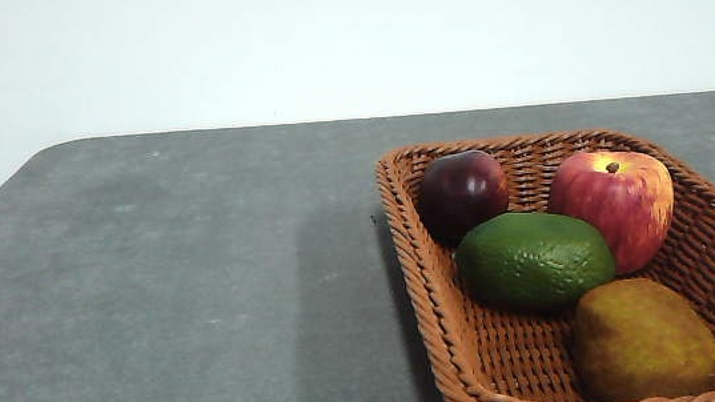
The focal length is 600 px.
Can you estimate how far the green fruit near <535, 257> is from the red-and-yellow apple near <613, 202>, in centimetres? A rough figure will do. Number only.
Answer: 6
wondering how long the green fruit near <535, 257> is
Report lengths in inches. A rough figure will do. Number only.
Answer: 3
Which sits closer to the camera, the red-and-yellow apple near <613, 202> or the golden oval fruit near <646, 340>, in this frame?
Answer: golden oval fruit
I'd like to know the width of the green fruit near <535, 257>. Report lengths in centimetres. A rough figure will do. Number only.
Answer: 6
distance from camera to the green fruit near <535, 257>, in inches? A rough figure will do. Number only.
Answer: 12
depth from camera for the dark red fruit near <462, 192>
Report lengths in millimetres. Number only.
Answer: 386
